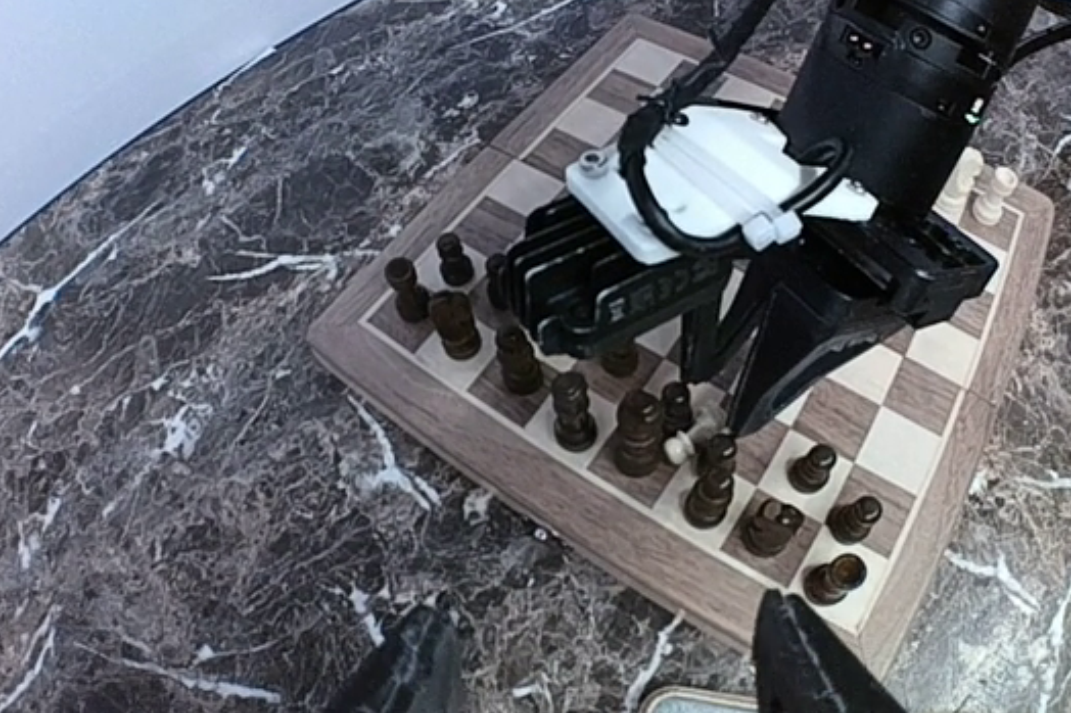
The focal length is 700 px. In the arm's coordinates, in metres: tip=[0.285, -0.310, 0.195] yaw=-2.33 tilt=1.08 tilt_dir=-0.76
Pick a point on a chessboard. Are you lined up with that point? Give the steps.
Chessboard: pixel (906, 413)
Where the gripper would land if it went straight down: (606, 691)
Gap right in the picture ≈ 0.131 m
Gap up in the picture ≈ 0.102 m
Picture right, in the arm's axes = (cos(yaw), sin(yaw)) = (cos(-2.33), sin(-2.33)) = (-0.688, -0.725)
Picture up, in the arm's axes = (-sin(yaw), cos(yaw)) = (0.725, -0.688)
Move = gap right * picture right + gap up * picture up = 0.131 * (-0.688, -0.725) + 0.102 * (0.725, -0.688) = (-0.016, -0.165) m
Goal = tip + move = (0.285, -0.310) + (-0.016, -0.165) = (0.269, -0.475) m
Distance to move = sqrt((-0.016)^2 + (-0.165)^2) = 0.166 m
Lined up (within 0.02 m)? 0.166 >= 0.02, so no
